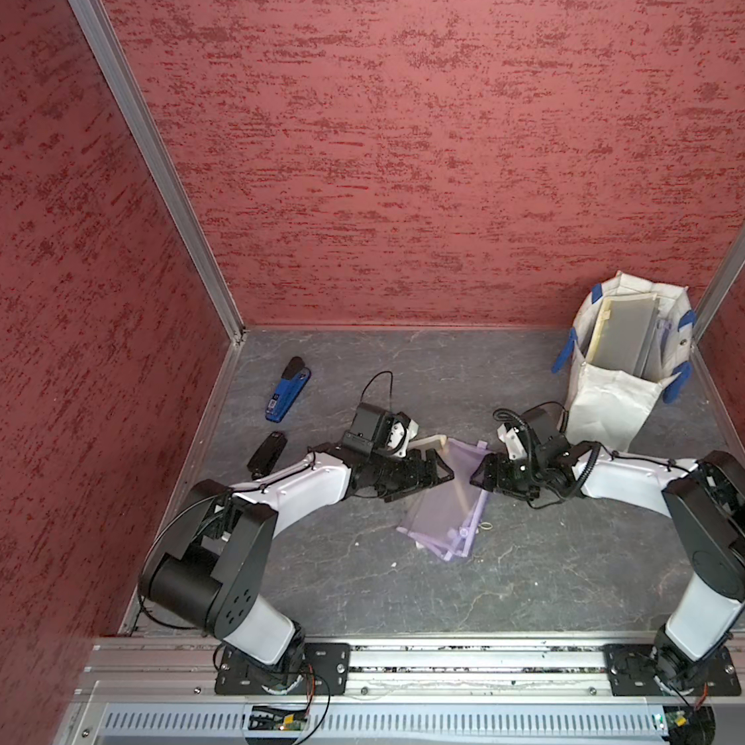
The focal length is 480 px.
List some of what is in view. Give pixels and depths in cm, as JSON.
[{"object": "blue black stapler", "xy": [296, 375], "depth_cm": 110.5}]
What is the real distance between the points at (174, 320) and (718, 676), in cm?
117.9
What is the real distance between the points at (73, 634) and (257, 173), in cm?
84.0
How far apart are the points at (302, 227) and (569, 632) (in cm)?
94.2
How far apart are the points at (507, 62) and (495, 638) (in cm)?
95.7
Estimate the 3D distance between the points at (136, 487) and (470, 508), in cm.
61.5
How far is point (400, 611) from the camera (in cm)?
81.3
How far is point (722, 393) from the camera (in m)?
1.16
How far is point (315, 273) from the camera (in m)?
1.13
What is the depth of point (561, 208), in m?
0.99
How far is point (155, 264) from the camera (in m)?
0.93
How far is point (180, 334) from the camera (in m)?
1.01
